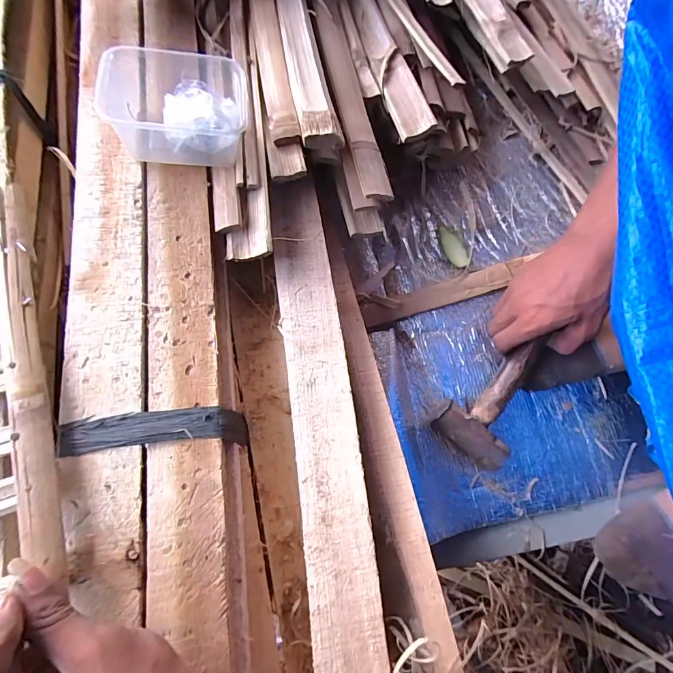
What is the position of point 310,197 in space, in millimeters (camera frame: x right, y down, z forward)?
(-26, -135, 379)

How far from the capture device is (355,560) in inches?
10.74

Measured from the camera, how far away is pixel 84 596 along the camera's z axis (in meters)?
0.226

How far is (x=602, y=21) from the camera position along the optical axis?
1.897ft

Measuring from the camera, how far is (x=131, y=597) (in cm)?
23.0

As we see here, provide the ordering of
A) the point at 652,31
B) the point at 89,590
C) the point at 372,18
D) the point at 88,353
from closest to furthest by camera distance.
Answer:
1. the point at 652,31
2. the point at 89,590
3. the point at 88,353
4. the point at 372,18

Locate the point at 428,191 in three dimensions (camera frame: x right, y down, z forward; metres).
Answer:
(0.118, -0.188, 0.504)

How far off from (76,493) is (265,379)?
153mm

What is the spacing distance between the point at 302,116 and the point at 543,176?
1.130 feet

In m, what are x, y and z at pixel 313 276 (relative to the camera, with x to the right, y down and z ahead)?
(-0.020, -0.054, 0.350)

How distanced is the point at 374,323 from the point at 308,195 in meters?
0.156

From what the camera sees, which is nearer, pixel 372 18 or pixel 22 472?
pixel 22 472

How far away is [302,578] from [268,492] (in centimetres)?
6.8

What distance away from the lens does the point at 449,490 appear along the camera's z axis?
40.1 cm

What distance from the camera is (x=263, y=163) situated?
350mm

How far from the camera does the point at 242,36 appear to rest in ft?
1.286

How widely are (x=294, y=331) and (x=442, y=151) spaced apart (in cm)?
29.6

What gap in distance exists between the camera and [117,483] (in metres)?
0.250

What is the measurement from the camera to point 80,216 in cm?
30.5

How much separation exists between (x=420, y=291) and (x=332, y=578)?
30.4cm

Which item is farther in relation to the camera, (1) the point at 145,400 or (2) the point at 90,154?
(2) the point at 90,154

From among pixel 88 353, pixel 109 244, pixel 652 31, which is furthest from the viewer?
pixel 109 244

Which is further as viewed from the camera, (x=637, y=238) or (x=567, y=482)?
(x=567, y=482)
